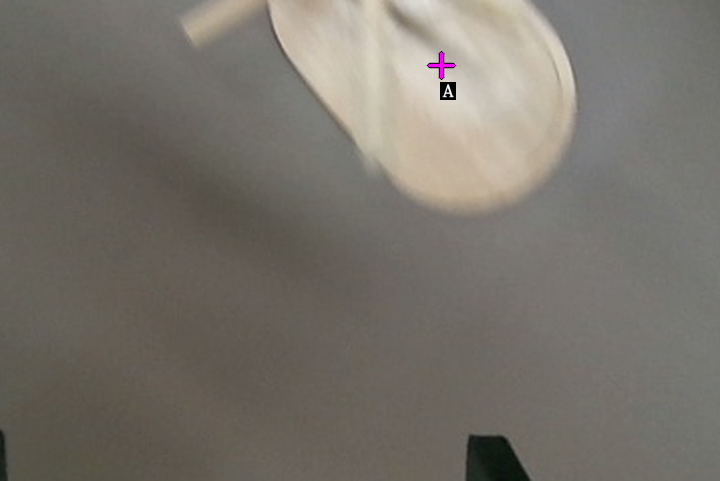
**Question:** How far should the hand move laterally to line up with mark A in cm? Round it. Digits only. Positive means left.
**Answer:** -10

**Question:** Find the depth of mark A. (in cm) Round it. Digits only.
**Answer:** 48

